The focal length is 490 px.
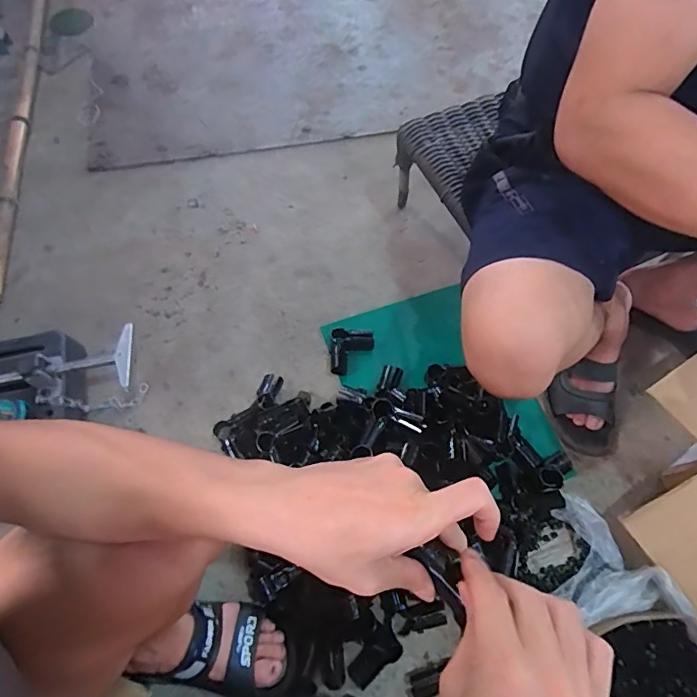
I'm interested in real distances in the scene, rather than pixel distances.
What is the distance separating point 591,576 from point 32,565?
706 mm

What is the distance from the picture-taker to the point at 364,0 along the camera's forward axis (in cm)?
132.4

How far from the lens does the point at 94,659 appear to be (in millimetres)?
407

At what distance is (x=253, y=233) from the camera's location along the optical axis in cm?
99.9

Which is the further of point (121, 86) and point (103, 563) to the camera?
point (121, 86)

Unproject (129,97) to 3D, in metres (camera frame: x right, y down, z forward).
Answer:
(-0.508, -0.582, 1.137)

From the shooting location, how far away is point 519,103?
0.739m

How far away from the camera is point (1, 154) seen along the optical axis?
40.71 inches

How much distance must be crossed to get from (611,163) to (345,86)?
87.4 cm

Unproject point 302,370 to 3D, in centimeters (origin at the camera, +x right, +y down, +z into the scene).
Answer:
(-8.3, 3.9, 88.7)

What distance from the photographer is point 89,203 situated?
1.029 metres

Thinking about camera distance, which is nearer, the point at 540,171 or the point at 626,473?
the point at 540,171

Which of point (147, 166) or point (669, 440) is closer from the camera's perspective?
point (669, 440)

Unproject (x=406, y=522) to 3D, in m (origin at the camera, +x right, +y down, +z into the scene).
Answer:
(0.035, 0.106, 0.297)

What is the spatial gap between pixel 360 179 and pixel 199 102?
0.416m

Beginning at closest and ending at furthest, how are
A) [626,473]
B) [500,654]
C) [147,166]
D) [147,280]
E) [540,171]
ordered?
[500,654]
[540,171]
[626,473]
[147,280]
[147,166]

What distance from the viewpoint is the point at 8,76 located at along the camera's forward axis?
3.718 feet

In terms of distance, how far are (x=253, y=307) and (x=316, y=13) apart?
2.923ft

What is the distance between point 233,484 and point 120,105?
3.747ft

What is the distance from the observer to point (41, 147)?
1.089 m

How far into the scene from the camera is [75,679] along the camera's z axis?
17.08 inches

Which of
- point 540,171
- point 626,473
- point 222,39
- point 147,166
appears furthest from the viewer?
point 222,39

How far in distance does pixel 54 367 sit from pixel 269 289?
38.6 cm
